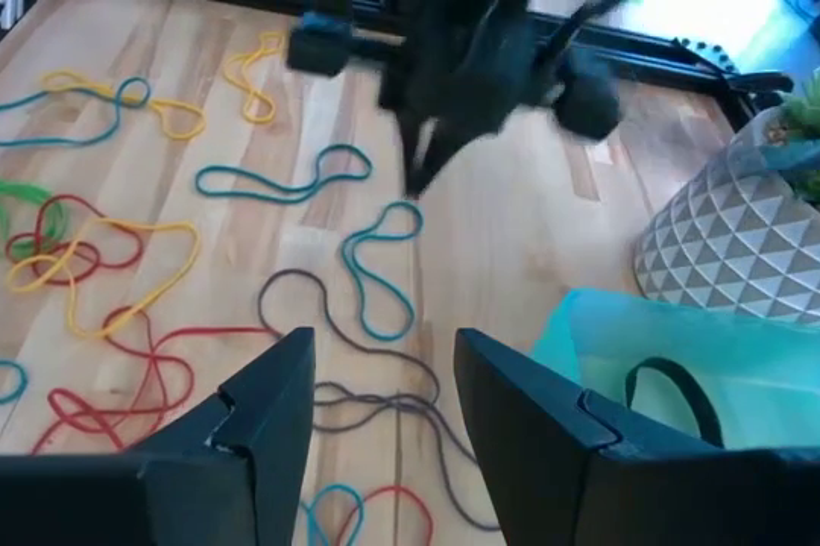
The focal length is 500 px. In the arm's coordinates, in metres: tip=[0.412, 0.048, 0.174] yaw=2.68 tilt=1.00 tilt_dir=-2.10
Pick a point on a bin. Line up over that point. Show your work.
Bin: at (717, 357)
Where the gripper would land: (334, 514)
Gap right in the image ~ 0.254 m
Gap up in the image ~ 0.098 m
Image right, in the arm's axes = (cos(yaw), sin(yaw)) = (cos(2.68), sin(2.68)) = (-0.895, 0.445)
Image up, in the arm's axes = (-sin(yaw), cos(yaw)) = (-0.445, -0.895)
Move = gap right * image right + gap up * image up = 0.254 * (-0.895, 0.445) + 0.098 * (-0.445, -0.895) = (-0.271, 0.025) m
Goal = tip + move = (0.412, 0.048) + (-0.271, 0.025) = (0.141, 0.073) m
Length of the move = sqrt((-0.271)**2 + 0.025**2) = 0.272 m
Lined up to begin with (within 0.02 m)? 0.272 >= 0.02, so no
